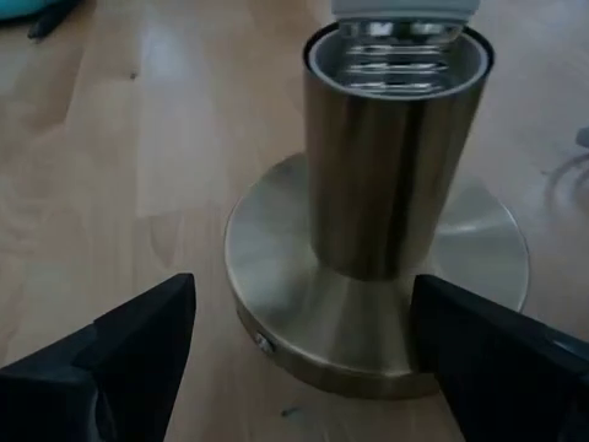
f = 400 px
From the camera's point of view, is the spot at pixel (50, 415) more than 20 mm away? Yes or no?

Yes.

For the spot at pixel (14, 70) and the spot at pixel (330, 87), which is farther from the camera? Answer in a sentence.

Comparing the spot at pixel (14, 70) with the spot at pixel (330, 87), the object at greater depth is the spot at pixel (14, 70).

How far into the scene is the spot at pixel (25, 364), counting from the camera? No need to be exact. Answer in a sentence.

The spot at pixel (25, 364) appears at a camera distance of 59 mm.

Can you tell if the spot at pixel (258, 264) is more than 300 mm away from the camera? Yes or no?

No.

Estimate the camera's range to the spot at pixel (453, 373). No need to be exact. Answer in a sentence.

Seen from the camera, the spot at pixel (453, 373) lies at a depth of 89 mm.

Report the point-to-point distance between the spot at pixel (124, 319) and the spot at pixel (50, 415). No need to be exact. Answer in a sentence.

The real-world distance between the spot at pixel (124, 319) and the spot at pixel (50, 415) is approximately 28 mm.

From where this photo was taken, how far away is the spot at pixel (124, 319)? No need to be exact. Answer in a sentence.

The camera is separated from the spot at pixel (124, 319) by 75 mm.

